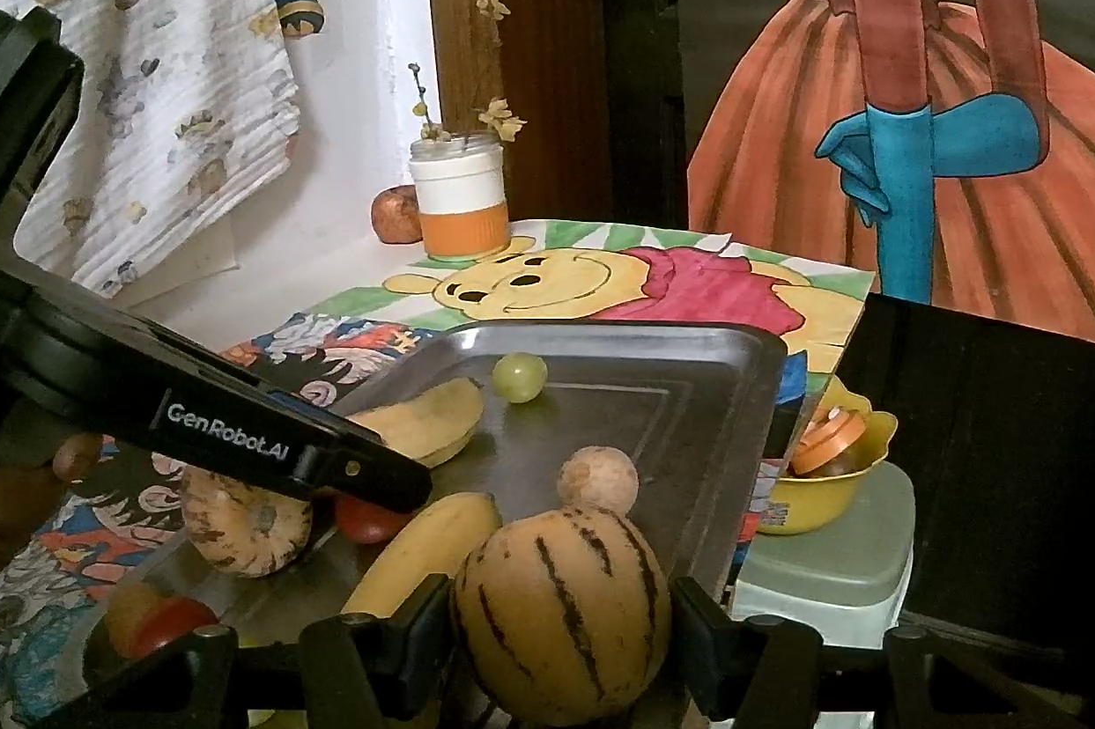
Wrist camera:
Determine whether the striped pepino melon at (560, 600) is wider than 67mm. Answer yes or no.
no
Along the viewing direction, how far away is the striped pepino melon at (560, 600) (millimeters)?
120mm
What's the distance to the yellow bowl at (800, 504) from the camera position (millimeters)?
583mm
